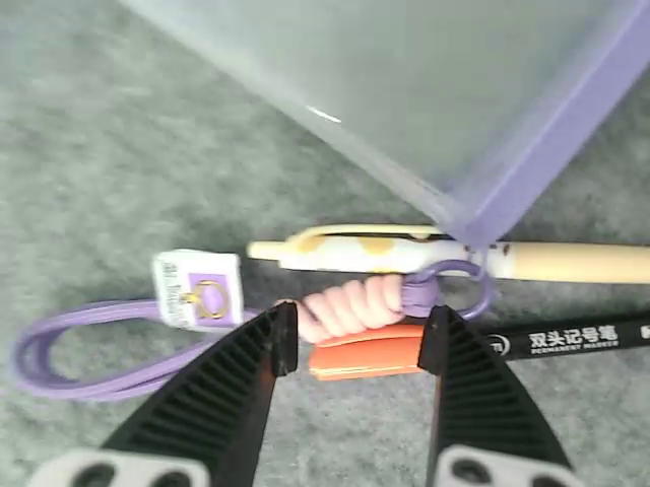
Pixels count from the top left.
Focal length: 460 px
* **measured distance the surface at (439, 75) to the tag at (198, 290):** 4.2 inches.
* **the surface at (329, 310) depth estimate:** 6.1 inches.
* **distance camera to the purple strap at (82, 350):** 7.9 inches.
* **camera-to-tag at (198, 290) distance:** 6.5 inches.
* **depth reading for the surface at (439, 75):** 5.2 inches.
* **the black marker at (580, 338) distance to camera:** 5.6 inches.
